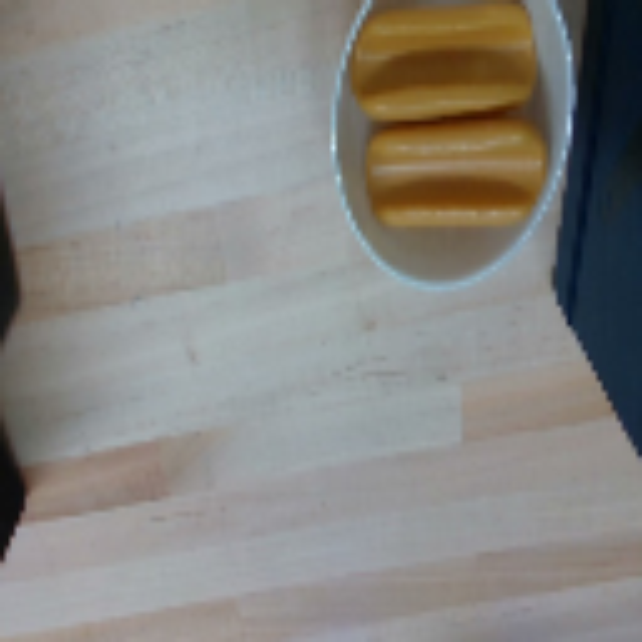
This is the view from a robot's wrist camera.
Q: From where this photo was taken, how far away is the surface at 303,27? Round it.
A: I'd say 30 cm.
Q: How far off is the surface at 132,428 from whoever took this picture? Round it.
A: Estimated at 38 cm.
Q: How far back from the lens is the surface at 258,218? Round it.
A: Around 33 cm.
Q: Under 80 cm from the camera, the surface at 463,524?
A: yes
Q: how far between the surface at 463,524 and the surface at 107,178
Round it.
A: Somewhere around 27 cm.
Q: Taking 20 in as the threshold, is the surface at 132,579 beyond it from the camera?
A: no
